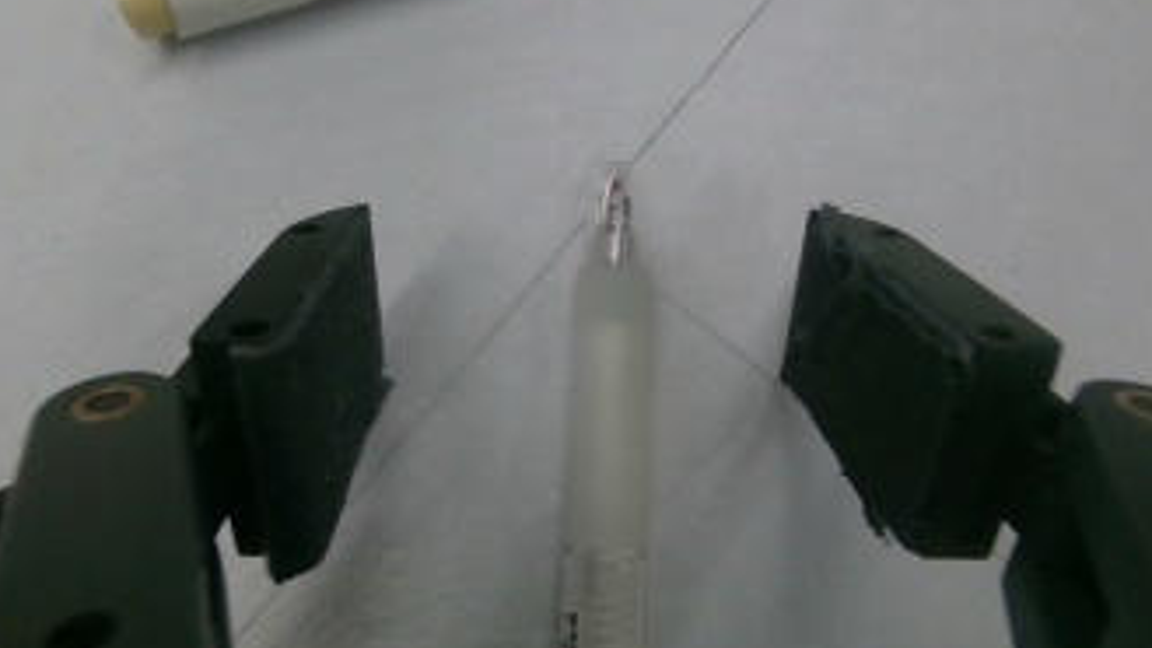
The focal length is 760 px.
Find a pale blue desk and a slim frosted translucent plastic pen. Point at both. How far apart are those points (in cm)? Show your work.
Pale blue desk: pixel (1020, 75), depth ≈ 11.7 cm
Slim frosted translucent plastic pen: pixel (600, 495), depth ≈ 10.9 cm
Gap in the image plane ≈ 9.1 cm
Depth gap = 11.7 - 10.9 = 0.8 cm
Distance = √(gap in the image plane² + depth gap²) = √(9.1² + 0.8²) = 9.1 cm
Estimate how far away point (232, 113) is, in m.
0.122
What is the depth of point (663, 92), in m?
0.119
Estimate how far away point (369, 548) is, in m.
0.111
